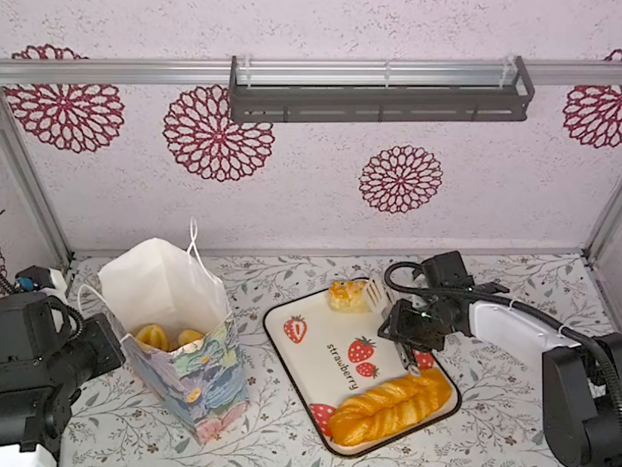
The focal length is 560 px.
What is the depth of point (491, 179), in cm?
115.3
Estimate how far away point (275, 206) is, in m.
1.201
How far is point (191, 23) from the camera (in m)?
0.898
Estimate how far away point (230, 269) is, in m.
1.218
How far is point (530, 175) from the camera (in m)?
1.138
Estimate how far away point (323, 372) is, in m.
1.044
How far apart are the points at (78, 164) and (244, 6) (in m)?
0.460
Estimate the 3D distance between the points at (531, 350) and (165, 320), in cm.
63.1
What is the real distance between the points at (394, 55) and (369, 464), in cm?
68.9
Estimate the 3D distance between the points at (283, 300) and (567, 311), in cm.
57.9
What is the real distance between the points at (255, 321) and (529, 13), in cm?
71.0
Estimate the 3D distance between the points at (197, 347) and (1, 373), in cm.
27.4
